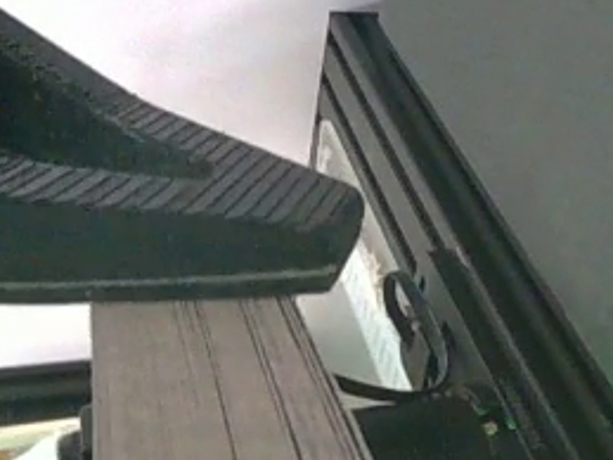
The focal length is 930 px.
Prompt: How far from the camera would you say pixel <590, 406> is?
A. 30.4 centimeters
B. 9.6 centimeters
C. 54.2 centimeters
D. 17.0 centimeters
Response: A

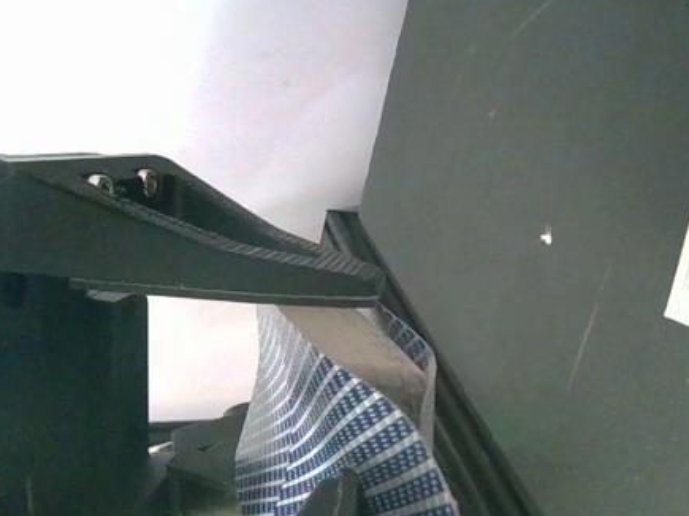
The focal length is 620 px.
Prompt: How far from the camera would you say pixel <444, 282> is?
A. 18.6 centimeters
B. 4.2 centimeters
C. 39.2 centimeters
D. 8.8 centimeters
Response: C

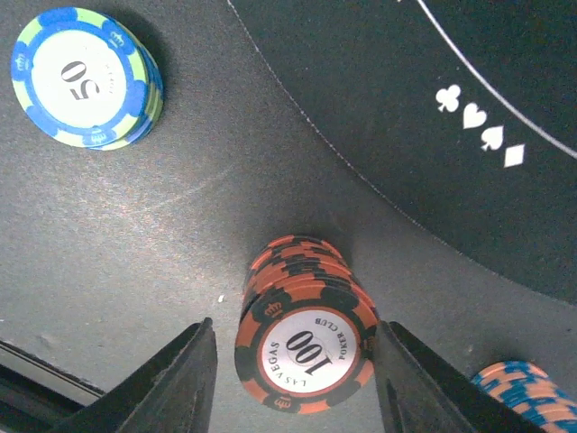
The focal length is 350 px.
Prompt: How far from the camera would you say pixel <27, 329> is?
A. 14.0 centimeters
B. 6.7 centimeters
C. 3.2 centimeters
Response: A

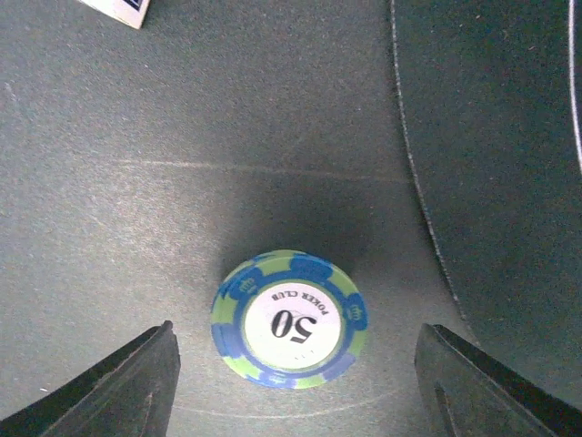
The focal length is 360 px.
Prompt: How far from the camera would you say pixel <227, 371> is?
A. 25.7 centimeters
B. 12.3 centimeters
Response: B

